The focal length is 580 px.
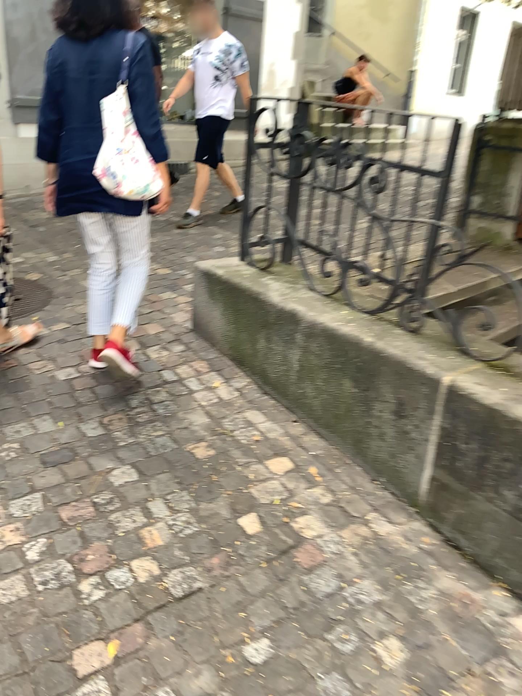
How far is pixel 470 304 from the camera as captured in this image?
214 centimetres

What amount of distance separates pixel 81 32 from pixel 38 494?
1.69m

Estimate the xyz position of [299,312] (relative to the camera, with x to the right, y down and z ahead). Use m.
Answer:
(0.16, -0.12, 2.41)

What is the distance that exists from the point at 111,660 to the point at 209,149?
160 inches

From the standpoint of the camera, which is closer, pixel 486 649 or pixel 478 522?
pixel 486 649

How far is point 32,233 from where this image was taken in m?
4.46

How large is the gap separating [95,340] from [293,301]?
897mm

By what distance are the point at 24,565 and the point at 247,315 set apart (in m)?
1.46

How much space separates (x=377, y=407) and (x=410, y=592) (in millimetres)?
649

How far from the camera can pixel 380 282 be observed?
260 cm

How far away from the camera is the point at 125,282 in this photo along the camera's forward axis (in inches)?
103

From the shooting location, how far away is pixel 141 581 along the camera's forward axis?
1688mm

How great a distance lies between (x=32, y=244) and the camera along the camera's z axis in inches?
167

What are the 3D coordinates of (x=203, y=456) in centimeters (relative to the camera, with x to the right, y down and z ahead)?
(-22, 45, 224)

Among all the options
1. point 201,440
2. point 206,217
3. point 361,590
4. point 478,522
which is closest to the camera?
point 361,590

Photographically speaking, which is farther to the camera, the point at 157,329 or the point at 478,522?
the point at 157,329

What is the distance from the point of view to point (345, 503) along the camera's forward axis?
82.4 inches

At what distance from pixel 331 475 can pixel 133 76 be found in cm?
169

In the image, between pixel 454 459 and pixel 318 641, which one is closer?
pixel 318 641

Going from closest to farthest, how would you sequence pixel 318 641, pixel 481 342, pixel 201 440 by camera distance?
pixel 318 641, pixel 481 342, pixel 201 440

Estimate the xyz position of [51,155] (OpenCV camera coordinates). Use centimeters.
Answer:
(-84, -75, 234)

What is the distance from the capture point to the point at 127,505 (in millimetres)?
1953

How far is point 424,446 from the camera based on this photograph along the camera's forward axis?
2012 millimetres
